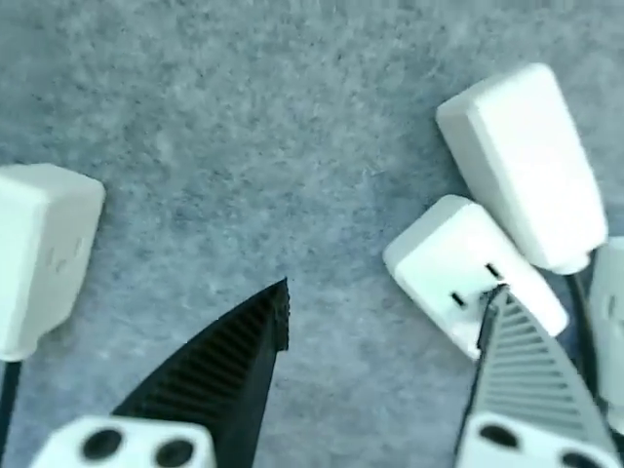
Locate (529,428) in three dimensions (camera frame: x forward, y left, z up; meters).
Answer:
(0.075, -0.037, -0.033)

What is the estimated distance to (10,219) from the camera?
0.11 m

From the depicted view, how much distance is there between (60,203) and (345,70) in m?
0.09

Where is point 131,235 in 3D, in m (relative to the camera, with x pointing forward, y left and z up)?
(0.138, 0.056, 0.000)

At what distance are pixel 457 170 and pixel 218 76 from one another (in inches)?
2.97

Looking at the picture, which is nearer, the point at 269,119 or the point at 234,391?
the point at 234,391

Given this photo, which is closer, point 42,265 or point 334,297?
point 42,265

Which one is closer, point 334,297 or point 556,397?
point 556,397

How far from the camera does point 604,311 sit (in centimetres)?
13.1

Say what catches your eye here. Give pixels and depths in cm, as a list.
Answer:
- slotted socket (448, 267): 12.4 cm

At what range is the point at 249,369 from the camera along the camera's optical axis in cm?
9.6

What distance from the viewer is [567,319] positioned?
0.459 ft

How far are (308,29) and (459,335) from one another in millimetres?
98

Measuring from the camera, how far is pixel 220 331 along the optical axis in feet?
0.34

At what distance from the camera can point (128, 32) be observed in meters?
0.13

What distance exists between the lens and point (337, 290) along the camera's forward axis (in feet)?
0.46

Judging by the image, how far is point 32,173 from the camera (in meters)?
0.12

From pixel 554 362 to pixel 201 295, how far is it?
9.9 cm
